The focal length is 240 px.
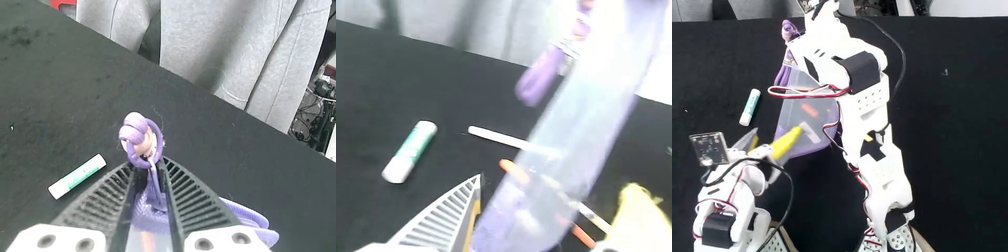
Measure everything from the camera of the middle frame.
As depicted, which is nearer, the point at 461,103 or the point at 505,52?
the point at 461,103

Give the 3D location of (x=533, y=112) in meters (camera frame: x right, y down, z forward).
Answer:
(0.059, -0.019, 0.399)

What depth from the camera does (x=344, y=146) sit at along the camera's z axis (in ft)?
0.904

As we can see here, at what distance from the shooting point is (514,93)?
1.373 ft

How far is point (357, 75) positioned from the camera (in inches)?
13.92

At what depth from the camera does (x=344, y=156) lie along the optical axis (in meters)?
0.267

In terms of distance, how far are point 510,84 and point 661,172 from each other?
0.952 feet

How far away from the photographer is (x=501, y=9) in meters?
0.511

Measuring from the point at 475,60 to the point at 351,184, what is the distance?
0.297m

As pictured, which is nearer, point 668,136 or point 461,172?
point 461,172

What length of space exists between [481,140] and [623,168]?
0.746ft

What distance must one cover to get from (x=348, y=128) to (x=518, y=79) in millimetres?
284

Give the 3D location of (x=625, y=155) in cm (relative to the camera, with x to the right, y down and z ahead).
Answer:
(20.8, 5.2, 39.5)

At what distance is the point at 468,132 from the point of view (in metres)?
0.338

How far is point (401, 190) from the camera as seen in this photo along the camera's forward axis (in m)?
0.259

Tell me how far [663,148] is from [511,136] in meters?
0.296

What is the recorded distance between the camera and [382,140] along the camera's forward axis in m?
0.295

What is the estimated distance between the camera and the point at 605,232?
288 mm

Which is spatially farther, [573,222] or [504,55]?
[504,55]

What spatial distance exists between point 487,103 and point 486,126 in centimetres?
4.9

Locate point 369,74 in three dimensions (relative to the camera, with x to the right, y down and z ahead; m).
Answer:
(-0.194, -0.073, 0.361)
